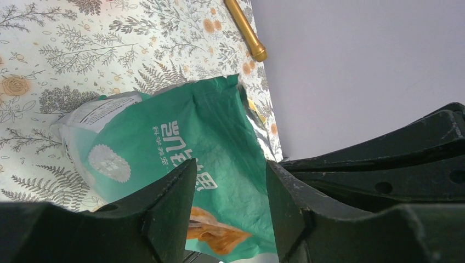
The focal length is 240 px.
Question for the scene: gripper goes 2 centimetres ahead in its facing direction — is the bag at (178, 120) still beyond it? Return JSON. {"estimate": true}
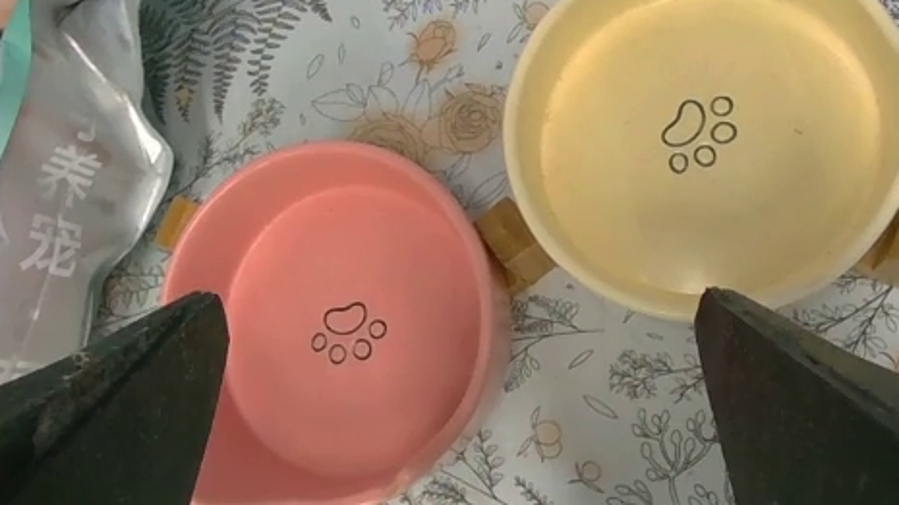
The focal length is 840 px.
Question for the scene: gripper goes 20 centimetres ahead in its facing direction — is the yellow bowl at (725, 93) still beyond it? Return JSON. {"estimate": false}
